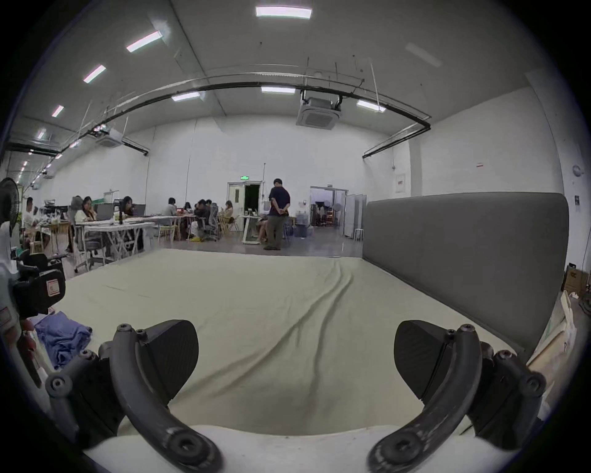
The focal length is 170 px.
How far away does the spot at (x=393, y=365) sit from the point where this was shot, in m? 0.32 m
Which one is farther, camera-wise: the spot at (x=353, y=165) or the spot at (x=415, y=295)? The spot at (x=353, y=165)
Tell me the distance between the camera and the spot at (x=264, y=297). (Unit: m) 0.71 m
How far from the spot at (x=351, y=134) is the spot at (x=415, y=295), in m? 8.42 m
Give me the range from the camera to the spot at (x=294, y=157). (Unit: m) 6.99 m
